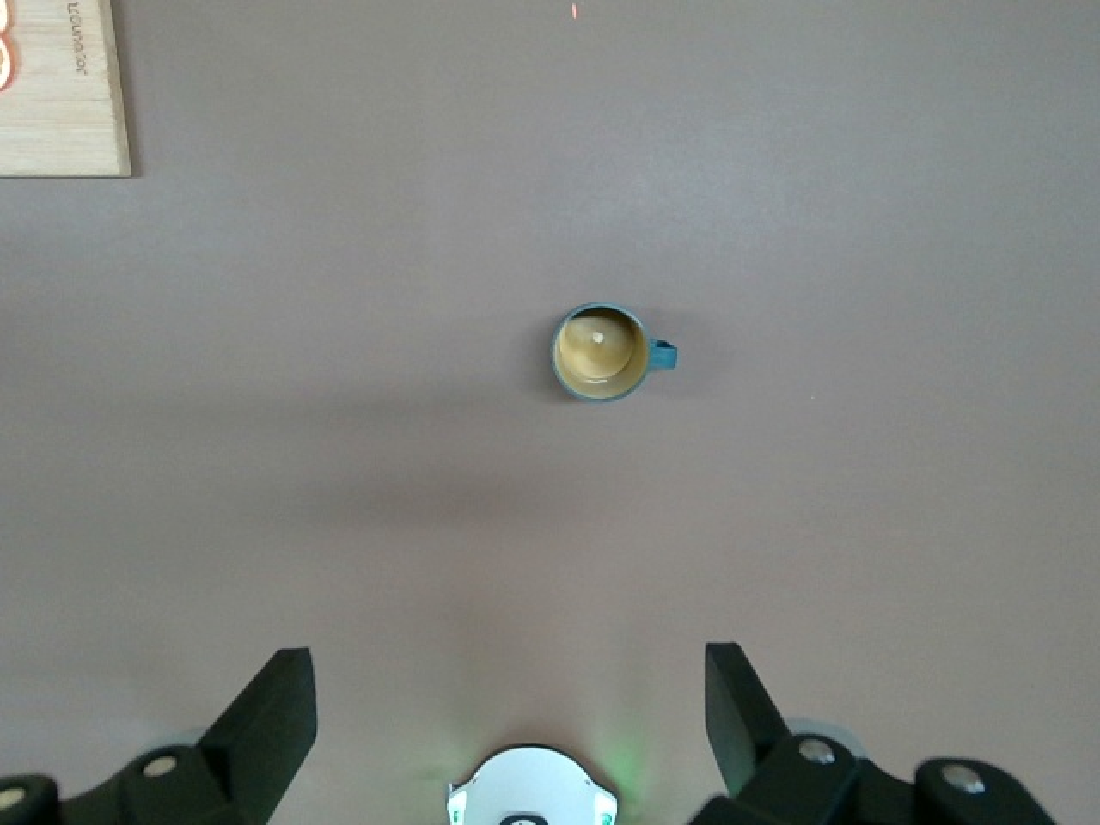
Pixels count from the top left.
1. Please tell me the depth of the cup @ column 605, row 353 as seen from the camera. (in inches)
Close to 25.0 in.
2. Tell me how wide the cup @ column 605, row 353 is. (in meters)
Around 0.094 m, I'd say.
